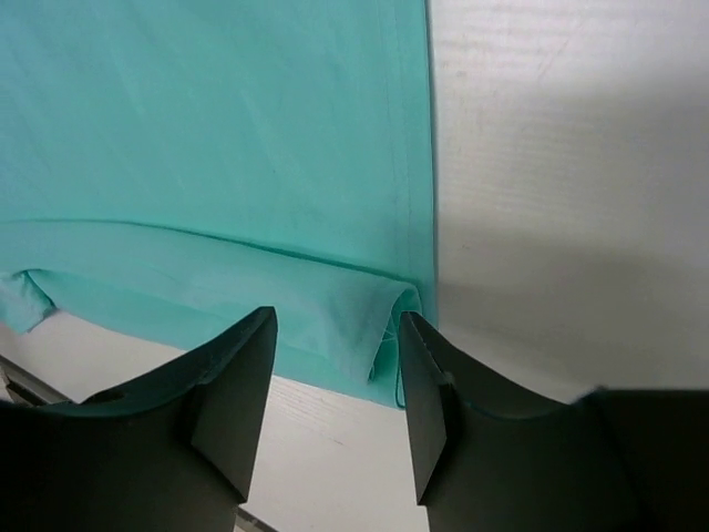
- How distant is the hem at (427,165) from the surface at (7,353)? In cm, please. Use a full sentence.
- Taking depth into account, the surface at (7,353) and the hem at (427,165) are 68.3 centimetres apart.
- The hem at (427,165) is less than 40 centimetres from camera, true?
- Yes.
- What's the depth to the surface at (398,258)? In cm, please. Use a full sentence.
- The picture puts the surface at (398,258) at a depth of 19.4 centimetres.
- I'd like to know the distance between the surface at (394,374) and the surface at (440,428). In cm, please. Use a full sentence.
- The segment joining the surface at (394,374) and the surface at (440,428) has a length of 12.4 centimetres.
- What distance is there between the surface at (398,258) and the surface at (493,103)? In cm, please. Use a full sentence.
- Measured point to point, the surface at (398,258) and the surface at (493,103) are 7.5 centimetres apart.
